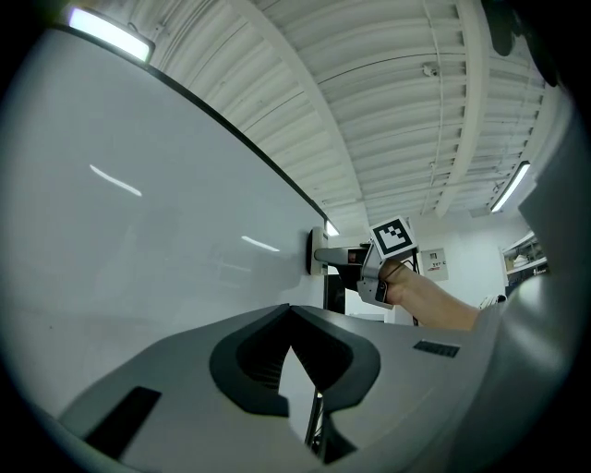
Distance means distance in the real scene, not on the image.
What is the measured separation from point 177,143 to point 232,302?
0.869 ft

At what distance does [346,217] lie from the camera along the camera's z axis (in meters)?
2.856

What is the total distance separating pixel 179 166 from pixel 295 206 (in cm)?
27.7

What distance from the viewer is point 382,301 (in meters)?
0.207

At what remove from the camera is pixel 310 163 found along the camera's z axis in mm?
1716

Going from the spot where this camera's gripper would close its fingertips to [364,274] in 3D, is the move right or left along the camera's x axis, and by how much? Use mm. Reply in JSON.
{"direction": "right", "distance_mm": 118}

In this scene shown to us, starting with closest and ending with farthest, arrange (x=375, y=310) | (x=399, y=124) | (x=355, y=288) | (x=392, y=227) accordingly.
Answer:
1. (x=392, y=227)
2. (x=355, y=288)
3. (x=399, y=124)
4. (x=375, y=310)

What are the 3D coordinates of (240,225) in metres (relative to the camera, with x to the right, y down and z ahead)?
(-0.090, -0.009, 0.231)

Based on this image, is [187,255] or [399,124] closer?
[187,255]

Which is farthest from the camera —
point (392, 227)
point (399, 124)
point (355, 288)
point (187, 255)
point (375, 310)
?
point (375, 310)

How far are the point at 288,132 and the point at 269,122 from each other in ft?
0.763

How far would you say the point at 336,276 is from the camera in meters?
1.808

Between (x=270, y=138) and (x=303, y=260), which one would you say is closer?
(x=303, y=260)

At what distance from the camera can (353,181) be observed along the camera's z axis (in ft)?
5.968

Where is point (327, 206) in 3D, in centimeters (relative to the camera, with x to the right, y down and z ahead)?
(65.1, -47.2, 257.3)

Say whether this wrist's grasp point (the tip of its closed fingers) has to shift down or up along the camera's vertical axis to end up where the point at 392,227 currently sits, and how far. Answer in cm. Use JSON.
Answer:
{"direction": "up", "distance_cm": 6.0}

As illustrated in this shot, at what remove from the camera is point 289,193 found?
364 mm

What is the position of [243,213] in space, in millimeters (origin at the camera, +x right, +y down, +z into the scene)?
(-88, -31, 240)

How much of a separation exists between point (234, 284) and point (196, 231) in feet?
0.316

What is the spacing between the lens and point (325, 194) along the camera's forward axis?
2260 mm

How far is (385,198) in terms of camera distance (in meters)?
2.148

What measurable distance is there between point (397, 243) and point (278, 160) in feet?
5.921

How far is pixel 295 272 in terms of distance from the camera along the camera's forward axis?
1.037 feet

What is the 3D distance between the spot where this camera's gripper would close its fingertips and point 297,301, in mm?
217

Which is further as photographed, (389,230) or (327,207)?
(327,207)

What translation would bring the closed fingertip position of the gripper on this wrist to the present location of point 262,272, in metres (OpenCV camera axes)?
(-0.063, 0.021, 0.135)

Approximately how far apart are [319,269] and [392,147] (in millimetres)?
1830
